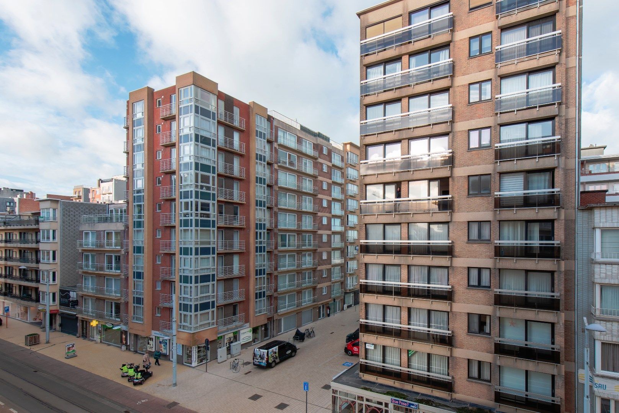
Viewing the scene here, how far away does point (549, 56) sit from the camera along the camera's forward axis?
17250 mm

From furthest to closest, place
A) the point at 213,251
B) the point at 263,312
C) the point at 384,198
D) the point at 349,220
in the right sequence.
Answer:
the point at 349,220 → the point at 263,312 → the point at 213,251 → the point at 384,198

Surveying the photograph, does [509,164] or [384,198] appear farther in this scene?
[384,198]

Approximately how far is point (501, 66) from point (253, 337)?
33.5 meters

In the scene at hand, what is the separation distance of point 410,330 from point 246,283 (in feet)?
66.9

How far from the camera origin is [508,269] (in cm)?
1800

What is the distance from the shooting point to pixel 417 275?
20.3 metres

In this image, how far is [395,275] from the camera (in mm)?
20984

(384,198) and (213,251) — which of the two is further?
(213,251)

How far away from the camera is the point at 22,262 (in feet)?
154

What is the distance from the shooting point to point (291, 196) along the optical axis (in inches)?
1698

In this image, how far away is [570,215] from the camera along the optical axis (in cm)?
1684

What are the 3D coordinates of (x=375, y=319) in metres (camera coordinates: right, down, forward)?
(4.28, 7.31, 21.44)

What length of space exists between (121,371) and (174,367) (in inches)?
265

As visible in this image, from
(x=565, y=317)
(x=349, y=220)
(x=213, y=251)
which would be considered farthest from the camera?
(x=349, y=220)

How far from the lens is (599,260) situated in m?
16.1

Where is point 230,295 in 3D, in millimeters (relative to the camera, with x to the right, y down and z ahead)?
(-8102, 9100, 33906)

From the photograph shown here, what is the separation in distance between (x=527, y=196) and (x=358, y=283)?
1770 inches

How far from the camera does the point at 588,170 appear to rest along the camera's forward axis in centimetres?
4050

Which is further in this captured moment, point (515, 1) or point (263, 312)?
point (263, 312)

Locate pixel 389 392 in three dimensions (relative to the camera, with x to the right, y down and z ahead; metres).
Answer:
(4.60, 10.66, 18.98)

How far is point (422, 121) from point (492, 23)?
638 cm

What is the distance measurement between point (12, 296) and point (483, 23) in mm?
65676
